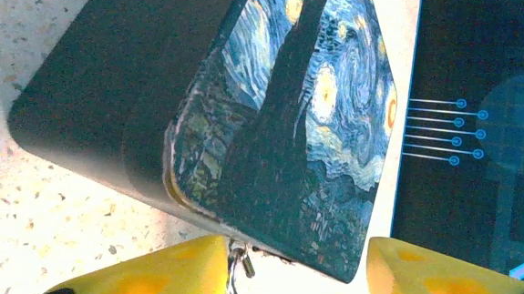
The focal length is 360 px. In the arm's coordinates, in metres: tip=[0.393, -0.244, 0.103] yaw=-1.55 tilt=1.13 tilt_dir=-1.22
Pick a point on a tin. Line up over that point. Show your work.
Tin: pixel (301, 88)
Spot straight below the gripper: (244, 240)
Offset right in the picture ~ 0.031 m
Offset up in the picture ~ 0.041 m
Picture right, in the arm's axes = (cos(yaw), sin(yaw)) = (cos(-1.55), sin(-1.55)) = (0.021, -1.000)
Picture up, in the arm's axes = (-sin(yaw), cos(yaw)) = (1.000, 0.021)
Move = offset right * picture right + offset up * picture up = 0.031 * (0.021, -1.000) + 0.041 * (1.000, 0.021) = (0.042, -0.030) m
Goal = tip + move = (0.393, -0.244) + (0.042, -0.030) = (0.435, -0.274) m
Distance to move = sqrt(0.042**2 + (-0.030)**2) = 0.052 m
Lined up before the move (within 0.02 m)? 0.052 >= 0.02, so no
